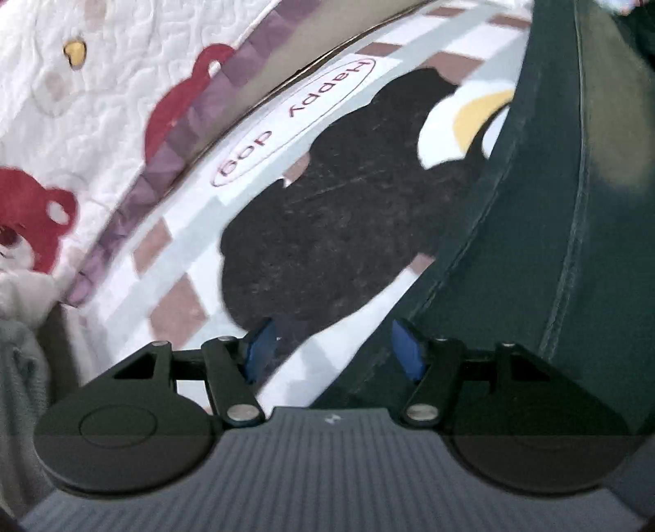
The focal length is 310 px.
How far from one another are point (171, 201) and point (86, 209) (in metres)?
0.139

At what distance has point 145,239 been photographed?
0.352 metres

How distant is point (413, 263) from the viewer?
19.5 cm

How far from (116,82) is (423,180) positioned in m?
0.385

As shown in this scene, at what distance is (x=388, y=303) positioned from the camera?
0.187 m

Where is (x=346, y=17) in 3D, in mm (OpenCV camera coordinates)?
(26, -395, 404)

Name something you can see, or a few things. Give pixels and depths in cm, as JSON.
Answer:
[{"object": "oval label", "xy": [295, 123], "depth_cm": 34.2}]

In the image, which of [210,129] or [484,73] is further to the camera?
[210,129]

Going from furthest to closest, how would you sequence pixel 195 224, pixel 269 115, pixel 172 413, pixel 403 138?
1. pixel 269 115
2. pixel 195 224
3. pixel 403 138
4. pixel 172 413

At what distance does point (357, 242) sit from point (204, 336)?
0.476ft

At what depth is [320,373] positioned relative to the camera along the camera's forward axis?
18.0 cm

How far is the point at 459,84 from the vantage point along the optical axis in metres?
0.273

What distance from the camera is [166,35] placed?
0.910 ft

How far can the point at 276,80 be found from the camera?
0.411 meters

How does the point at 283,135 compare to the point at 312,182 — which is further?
the point at 283,135

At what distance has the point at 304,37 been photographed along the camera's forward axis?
0.389 meters

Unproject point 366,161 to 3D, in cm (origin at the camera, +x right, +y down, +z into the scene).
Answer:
(3.1, -8.0, 26.1)

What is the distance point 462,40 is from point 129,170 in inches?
19.53
